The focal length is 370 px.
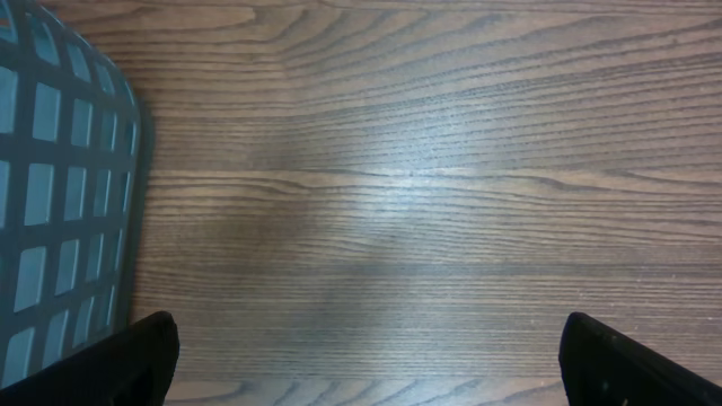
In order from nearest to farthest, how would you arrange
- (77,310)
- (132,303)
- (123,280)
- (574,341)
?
1. (574,341)
2. (77,310)
3. (123,280)
4. (132,303)

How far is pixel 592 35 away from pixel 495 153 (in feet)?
0.394

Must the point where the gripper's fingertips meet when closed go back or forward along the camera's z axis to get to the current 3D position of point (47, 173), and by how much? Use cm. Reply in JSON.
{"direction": "forward", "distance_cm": 6.4}

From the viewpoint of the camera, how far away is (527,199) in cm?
28.4

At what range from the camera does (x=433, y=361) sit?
0.286 m

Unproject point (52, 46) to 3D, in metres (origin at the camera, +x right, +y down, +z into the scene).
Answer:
(-0.137, -0.070, 0.161)

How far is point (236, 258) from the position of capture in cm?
28.0

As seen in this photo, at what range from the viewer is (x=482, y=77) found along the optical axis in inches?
11.06

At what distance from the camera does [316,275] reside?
28.2cm

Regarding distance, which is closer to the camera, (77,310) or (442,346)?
(77,310)

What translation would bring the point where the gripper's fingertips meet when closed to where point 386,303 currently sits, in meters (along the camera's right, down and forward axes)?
(0.019, 0.044, 0.189)

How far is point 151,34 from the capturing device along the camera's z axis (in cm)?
27.4

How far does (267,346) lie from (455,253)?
162 millimetres

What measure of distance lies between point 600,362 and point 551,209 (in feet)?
0.773

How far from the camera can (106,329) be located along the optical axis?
23.0 cm

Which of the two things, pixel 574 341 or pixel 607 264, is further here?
pixel 607 264

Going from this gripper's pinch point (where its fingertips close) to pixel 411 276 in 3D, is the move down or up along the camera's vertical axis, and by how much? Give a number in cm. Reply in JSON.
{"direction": "down", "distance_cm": 2.3}

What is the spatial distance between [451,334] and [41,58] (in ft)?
0.963

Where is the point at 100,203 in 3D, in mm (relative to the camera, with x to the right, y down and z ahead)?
(-145, 0, 200)

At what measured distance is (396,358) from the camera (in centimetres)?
28.5

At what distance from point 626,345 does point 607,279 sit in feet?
0.855

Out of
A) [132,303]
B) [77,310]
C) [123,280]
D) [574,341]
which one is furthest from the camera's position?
[132,303]

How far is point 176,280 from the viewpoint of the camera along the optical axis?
279mm

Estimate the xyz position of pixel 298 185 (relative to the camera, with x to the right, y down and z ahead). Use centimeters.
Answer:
(-4.9, -1.4, 28.0)

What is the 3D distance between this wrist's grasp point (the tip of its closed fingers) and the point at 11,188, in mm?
148

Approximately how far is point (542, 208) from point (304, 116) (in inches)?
7.77
